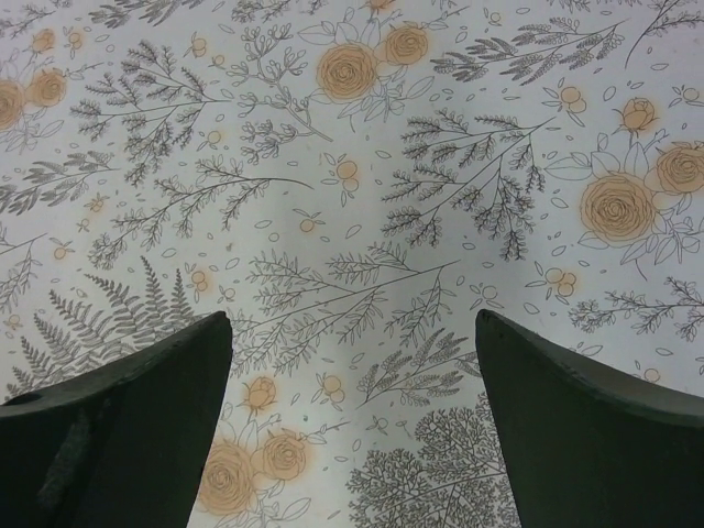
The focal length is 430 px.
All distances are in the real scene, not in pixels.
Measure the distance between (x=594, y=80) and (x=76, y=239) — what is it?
348 millimetres

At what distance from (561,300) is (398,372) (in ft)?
0.329

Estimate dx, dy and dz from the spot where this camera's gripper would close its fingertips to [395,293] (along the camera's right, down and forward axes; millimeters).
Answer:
(25, -5, 107)

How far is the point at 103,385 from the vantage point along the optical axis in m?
0.084

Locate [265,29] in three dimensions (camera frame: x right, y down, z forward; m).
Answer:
(-0.061, -0.162, 0.289)

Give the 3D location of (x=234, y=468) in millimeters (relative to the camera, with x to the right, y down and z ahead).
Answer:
(-74, 121, 260)

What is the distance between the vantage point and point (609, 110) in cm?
24.7

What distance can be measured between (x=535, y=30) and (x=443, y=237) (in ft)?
0.455

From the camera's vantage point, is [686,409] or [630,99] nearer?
[686,409]

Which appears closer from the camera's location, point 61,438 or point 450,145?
point 61,438

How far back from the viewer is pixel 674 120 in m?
0.241

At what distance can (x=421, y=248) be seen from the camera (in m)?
0.256

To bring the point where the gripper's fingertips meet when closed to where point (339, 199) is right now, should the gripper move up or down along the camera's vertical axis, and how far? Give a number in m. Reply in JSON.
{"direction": "up", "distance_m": 0.062}

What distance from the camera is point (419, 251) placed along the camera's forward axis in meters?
0.256

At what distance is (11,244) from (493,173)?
1.089ft

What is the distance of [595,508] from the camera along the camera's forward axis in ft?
0.250

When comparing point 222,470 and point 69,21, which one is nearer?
point 222,470

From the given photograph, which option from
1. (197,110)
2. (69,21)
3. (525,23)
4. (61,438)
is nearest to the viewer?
(61,438)

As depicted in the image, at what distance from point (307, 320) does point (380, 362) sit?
0.050 m

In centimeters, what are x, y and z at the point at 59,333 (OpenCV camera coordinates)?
(-20.1, 4.4, 28.9)

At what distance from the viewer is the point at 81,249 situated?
29.3cm

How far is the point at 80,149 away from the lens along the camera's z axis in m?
0.302

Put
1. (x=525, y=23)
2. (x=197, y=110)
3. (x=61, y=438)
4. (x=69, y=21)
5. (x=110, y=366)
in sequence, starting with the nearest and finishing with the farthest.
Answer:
(x=61, y=438) → (x=110, y=366) → (x=525, y=23) → (x=197, y=110) → (x=69, y=21)

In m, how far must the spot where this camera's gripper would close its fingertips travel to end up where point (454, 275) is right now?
0.119

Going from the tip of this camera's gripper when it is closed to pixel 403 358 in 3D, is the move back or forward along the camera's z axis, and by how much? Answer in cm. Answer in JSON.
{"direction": "forward", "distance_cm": 10.2}

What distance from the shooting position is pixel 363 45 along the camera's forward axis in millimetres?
276

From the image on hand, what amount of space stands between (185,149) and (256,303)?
0.383ft
